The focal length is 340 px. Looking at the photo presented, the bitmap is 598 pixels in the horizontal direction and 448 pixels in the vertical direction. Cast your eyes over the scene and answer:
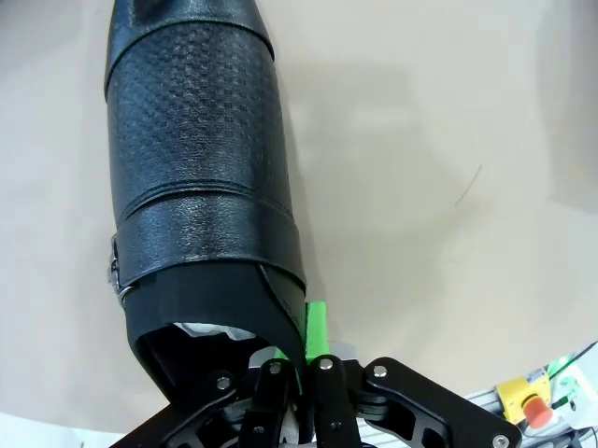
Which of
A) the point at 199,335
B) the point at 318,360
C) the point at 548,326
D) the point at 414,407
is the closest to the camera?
the point at 414,407

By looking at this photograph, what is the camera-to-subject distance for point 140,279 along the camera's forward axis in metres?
0.098

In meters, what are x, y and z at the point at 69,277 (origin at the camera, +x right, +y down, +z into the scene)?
(-0.163, 0.034, 0.198)

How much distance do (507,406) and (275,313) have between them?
453 millimetres

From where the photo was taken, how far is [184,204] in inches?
3.96

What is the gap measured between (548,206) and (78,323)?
0.348 metres

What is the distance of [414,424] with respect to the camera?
0.275 feet

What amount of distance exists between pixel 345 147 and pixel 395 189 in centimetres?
3.7

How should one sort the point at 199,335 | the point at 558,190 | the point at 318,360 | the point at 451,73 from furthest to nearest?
the point at 558,190 → the point at 451,73 → the point at 199,335 → the point at 318,360

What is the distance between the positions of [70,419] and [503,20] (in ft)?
1.627

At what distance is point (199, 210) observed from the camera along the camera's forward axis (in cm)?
10.1

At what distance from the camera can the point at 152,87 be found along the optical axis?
0.353ft

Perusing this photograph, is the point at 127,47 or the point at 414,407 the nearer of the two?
the point at 414,407

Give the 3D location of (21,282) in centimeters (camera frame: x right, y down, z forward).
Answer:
(-22.0, 4.1, 20.0)

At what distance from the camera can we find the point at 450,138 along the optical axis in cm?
17.2

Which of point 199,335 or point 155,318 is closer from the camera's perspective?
point 155,318

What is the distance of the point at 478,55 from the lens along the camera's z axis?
15.5 cm

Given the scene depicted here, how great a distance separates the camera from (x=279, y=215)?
4.60 inches

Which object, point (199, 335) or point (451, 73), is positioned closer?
point (199, 335)

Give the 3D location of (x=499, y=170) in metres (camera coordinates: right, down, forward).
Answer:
(0.119, -0.036, 0.177)

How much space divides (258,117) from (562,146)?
195mm

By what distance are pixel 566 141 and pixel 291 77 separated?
0.182m

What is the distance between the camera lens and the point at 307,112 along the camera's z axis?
0.548ft
